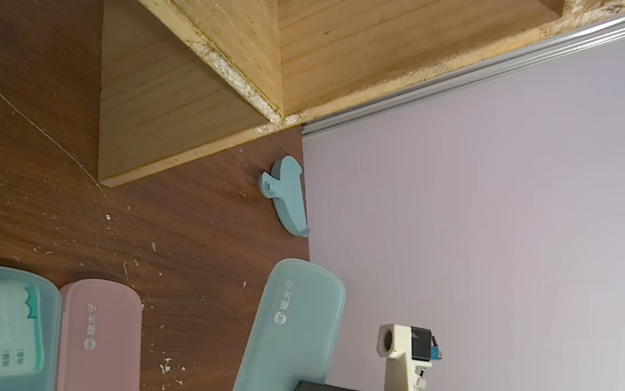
Between the point at 39,321 and the point at 471,306, the object deeper in the scene is the point at 471,306.
From where the picture was taken, the point at 204,304 is about 510 mm away.
The depth of the point at 261,265 is 653 mm.
The distance from the point at 204,304 to the point at 332,155 is 466 mm.
The point at 332,155 has a depth from the camera of 882 mm.
